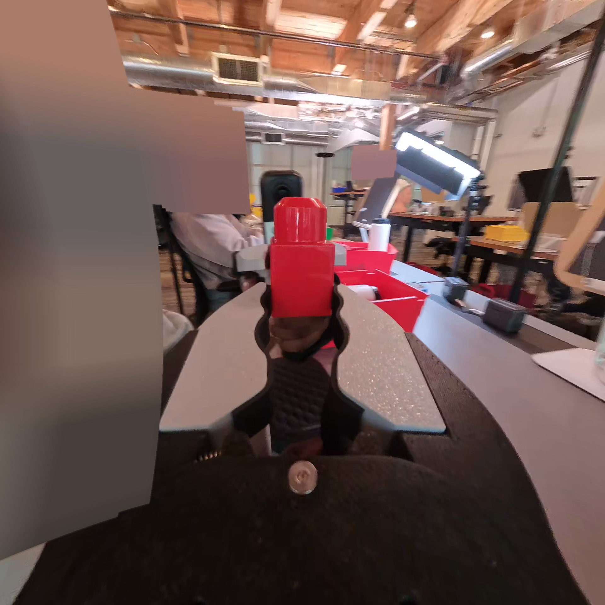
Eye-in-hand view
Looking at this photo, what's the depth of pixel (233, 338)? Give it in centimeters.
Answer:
9.0cm
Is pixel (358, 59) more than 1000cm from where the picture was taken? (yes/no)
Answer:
No
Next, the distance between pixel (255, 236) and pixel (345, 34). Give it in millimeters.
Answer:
4728mm
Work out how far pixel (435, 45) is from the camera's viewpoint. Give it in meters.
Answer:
3.712m
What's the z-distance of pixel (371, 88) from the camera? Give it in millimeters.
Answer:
4268mm
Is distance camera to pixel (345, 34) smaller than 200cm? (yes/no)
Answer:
No
